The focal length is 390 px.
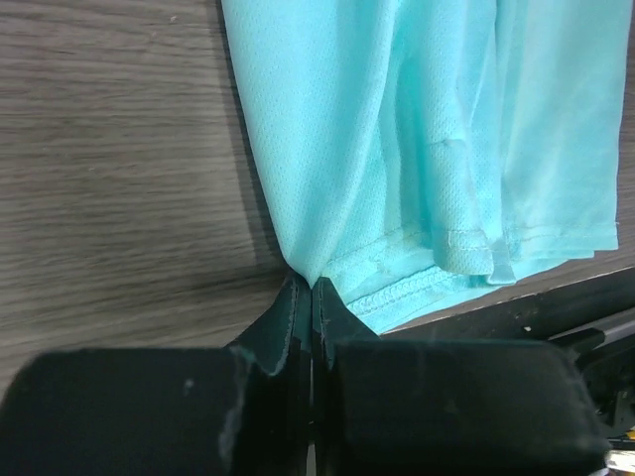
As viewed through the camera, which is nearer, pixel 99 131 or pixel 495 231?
pixel 99 131

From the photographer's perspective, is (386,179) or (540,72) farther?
(540,72)

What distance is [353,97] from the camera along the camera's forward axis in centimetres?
13.9

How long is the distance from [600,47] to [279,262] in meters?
0.20

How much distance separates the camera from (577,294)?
0.27 meters

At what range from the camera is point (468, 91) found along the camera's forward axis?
0.517 feet

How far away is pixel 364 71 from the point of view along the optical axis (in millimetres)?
137

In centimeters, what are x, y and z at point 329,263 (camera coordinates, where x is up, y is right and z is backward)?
(-0.9, 0.4, -15.0)

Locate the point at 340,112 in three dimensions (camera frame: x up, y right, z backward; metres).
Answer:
(0.046, 0.008, -0.141)

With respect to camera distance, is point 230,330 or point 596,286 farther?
point 596,286

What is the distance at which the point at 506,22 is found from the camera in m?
0.17

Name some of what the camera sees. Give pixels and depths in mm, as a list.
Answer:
- teal hem (397,279): 165 mm

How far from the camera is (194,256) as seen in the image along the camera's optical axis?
0.14 metres

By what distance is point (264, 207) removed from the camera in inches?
5.64

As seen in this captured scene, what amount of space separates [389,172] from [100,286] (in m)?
0.11

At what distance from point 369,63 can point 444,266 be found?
8.0 centimetres

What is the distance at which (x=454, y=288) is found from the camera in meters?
0.18

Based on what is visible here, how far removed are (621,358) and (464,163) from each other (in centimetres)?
22.6
